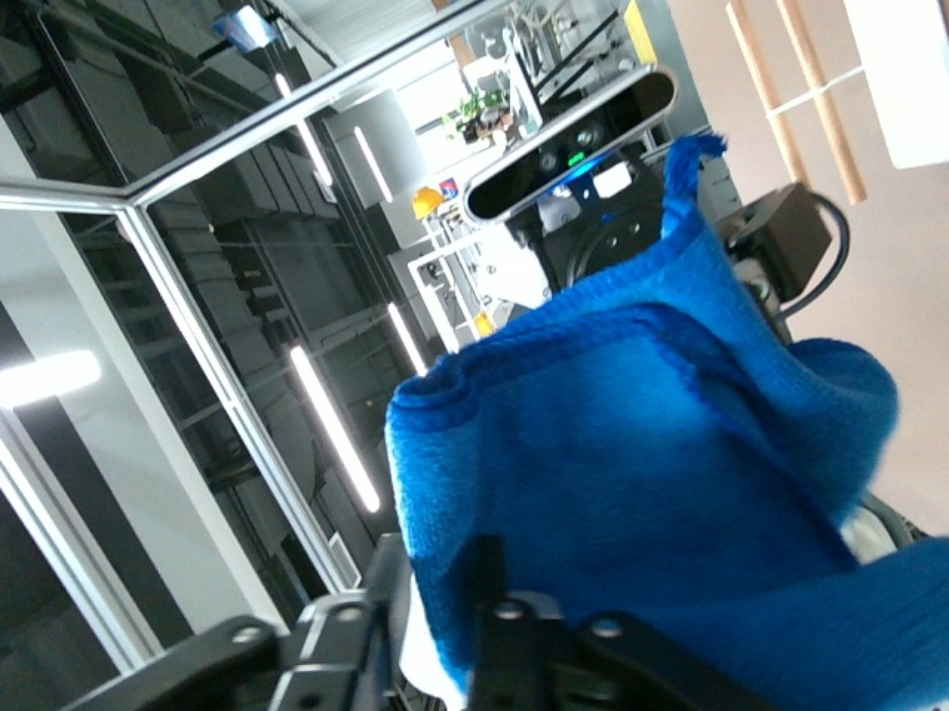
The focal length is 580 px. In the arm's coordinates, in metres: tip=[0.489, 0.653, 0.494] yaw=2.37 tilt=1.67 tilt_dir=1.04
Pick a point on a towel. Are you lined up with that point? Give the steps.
Towel: pixel (668, 462)
Going straight down, the gripper lands at: (633, 497)
Gap right in the picture ≈ -0.004 m
Gap up in the picture ≈ -0.003 m
Picture right, in the arm's axes = (cos(yaw), sin(yaw)) = (cos(2.37), sin(2.37)) = (-0.717, 0.697)
Picture up, in the arm's axes = (-sin(yaw), cos(yaw)) = (-0.697, -0.717)
Move = gap right · picture right + gap up · picture up = -0.004 · (-0.717, 0.697) + (-0.003) · (-0.697, -0.717) = (0.005, -0.001) m
New position = tip + move = (0.489, 0.653) + (0.005, -0.001) = (0.494, 0.652) m
Distance to move = √(0.005² + (-0.001)²) = 0.005 m
Lined up (within 0.02 m)? 0.005 < 0.02, so yes
